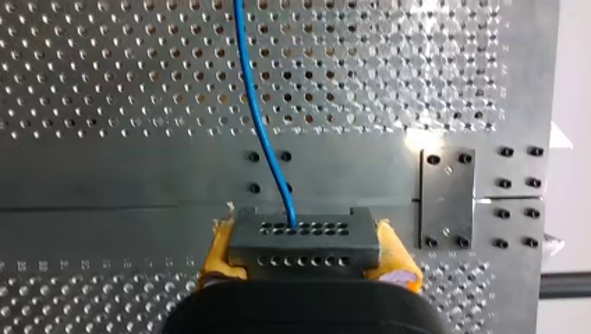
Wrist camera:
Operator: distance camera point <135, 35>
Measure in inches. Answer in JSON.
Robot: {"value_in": 14.8}
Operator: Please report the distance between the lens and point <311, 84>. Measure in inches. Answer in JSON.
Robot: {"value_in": 15.3}
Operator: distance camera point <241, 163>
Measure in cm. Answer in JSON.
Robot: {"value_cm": 39.7}
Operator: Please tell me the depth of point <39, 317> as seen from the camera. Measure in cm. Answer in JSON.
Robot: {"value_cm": 41.4}
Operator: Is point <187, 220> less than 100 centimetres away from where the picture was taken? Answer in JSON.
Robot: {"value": true}
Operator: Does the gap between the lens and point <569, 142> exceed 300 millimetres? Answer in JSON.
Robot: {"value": true}
